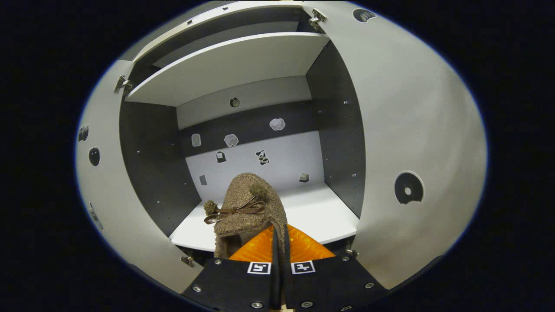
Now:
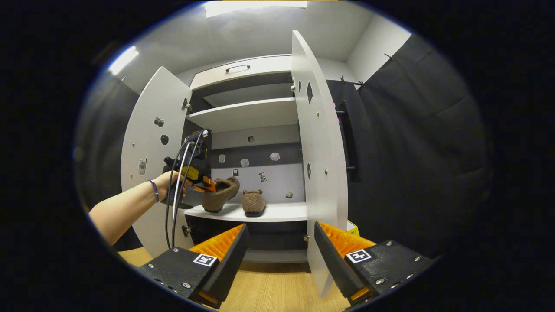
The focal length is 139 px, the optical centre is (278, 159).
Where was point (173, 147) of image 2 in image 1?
[113, 162]
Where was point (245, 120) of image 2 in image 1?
[220, 74]
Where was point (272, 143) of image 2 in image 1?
[271, 104]
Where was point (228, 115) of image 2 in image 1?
[188, 72]
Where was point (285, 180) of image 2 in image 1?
[296, 157]
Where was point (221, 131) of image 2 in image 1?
[187, 100]
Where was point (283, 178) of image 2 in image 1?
[293, 155]
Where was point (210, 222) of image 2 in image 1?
hidden
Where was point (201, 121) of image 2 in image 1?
[150, 96]
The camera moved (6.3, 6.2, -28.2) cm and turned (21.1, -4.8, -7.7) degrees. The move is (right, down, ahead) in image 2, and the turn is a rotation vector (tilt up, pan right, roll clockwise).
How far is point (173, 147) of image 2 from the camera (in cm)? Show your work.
Match in image 1: (113, 162)
Lens distortion: too large to triangulate
Depth ~ 43.5 cm
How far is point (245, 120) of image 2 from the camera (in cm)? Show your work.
Match in image 1: (220, 74)
Lens distortion: too large to triangulate
Depth ~ 69.1 cm
